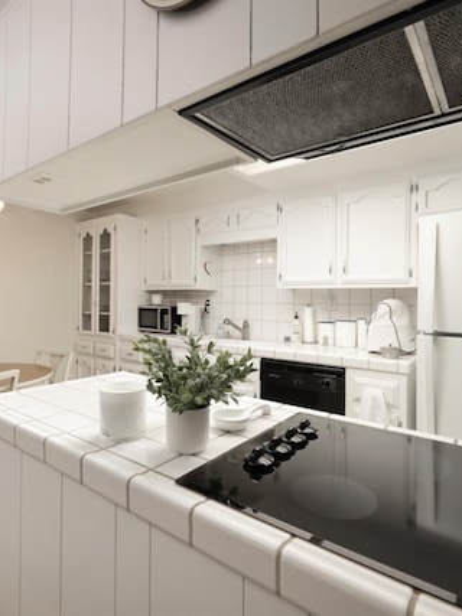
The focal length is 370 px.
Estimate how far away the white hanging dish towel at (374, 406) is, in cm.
207.3
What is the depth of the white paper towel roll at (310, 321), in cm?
285.4
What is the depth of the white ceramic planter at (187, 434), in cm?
84.2
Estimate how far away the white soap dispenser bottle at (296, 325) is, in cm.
294.5
